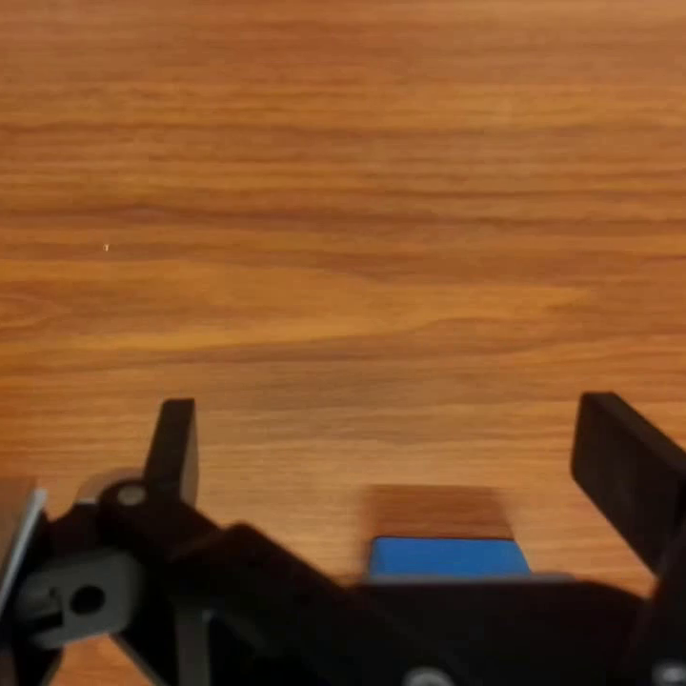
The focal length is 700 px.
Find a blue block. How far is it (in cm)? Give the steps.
Location: (447, 556)
Opposite edges: (370, 558), (526, 561)
Size in pixels = √((526 - 370)² + (561 - 558)²) = 156 px
Real size ≈ 6.3 cm
Depth = focal length · real size / size in pixels = 700 · 6.3 / 156 = 28.3 cm
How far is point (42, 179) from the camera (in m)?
0.234
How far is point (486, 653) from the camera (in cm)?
8.4
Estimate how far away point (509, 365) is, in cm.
25.9
